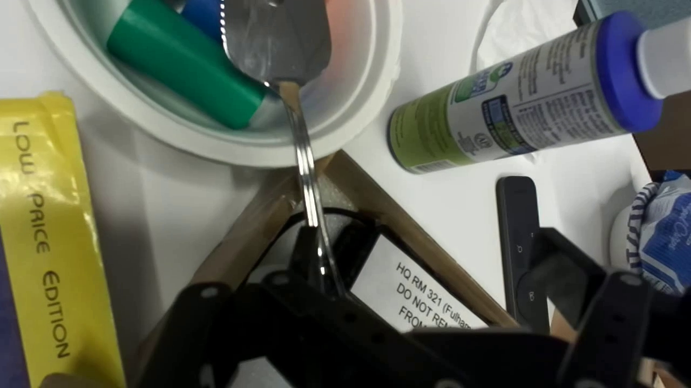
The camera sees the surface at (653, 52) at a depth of 149 millimeters.
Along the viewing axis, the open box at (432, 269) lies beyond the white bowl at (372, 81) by 43 millimeters.
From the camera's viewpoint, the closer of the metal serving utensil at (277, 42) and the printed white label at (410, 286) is the metal serving utensil.
